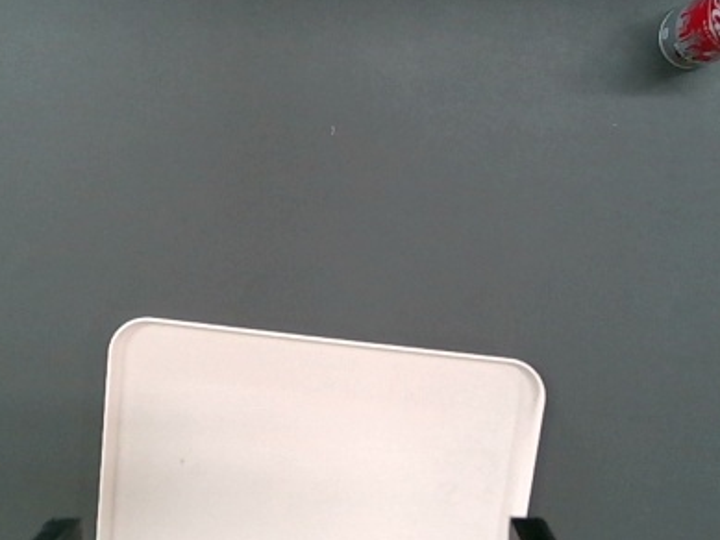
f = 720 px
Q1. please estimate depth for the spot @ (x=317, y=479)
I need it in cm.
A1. 61.7 centimetres

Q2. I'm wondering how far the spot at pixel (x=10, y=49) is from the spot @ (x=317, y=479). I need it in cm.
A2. 44.4 centimetres

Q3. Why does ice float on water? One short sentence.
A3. Ice floats because it is less dense than liquid water.

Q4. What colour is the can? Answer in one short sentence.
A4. The can is red and silver.

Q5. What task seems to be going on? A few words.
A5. Moving or holding a tray

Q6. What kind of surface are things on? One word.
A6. Table

